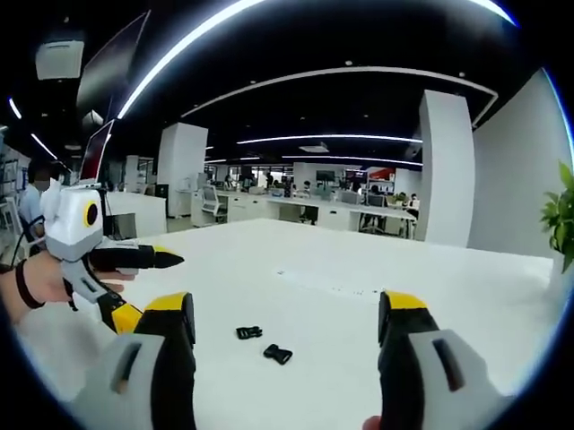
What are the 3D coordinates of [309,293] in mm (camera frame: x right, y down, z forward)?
(44, 147, 329)

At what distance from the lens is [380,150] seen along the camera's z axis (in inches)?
161.88

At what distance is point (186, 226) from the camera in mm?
3525

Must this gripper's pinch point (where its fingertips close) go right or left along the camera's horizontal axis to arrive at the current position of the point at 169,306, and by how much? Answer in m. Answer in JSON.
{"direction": "left", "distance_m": 0.074}

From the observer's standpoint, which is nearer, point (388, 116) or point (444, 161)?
point (444, 161)

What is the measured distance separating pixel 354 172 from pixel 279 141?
6.336 feet

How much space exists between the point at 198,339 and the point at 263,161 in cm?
447.6

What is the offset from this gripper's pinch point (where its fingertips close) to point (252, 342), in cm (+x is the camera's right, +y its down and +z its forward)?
(-5.3, 10.4, 6.5)

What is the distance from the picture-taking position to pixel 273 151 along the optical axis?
4.404 m

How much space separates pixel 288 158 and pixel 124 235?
144.48 inches

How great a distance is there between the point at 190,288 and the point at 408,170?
5.014 m

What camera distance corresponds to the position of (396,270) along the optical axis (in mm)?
426

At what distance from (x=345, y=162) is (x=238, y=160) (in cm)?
264.8

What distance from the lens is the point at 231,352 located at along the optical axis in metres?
0.170

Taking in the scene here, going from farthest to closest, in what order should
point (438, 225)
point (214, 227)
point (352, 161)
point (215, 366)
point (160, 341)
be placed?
point (352, 161) → point (438, 225) → point (214, 227) → point (215, 366) → point (160, 341)

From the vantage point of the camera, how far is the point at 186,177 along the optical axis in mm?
4332

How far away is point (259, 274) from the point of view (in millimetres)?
396

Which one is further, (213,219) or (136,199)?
(213,219)

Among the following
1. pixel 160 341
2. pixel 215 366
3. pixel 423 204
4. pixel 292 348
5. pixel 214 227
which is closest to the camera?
pixel 160 341

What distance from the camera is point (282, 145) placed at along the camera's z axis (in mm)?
4325

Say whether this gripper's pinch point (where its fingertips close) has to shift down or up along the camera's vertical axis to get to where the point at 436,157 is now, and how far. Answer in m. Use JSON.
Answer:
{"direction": "up", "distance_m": 0.778}

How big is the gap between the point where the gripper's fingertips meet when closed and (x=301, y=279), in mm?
271

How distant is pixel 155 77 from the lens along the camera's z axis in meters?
2.057

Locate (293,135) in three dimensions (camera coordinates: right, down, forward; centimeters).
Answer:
(18.0, -188.0, 425.3)

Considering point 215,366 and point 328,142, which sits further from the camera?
point 328,142

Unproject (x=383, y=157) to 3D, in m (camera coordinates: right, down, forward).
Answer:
(2.403, -1.414, 4.096)

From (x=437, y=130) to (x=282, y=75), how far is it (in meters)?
2.462
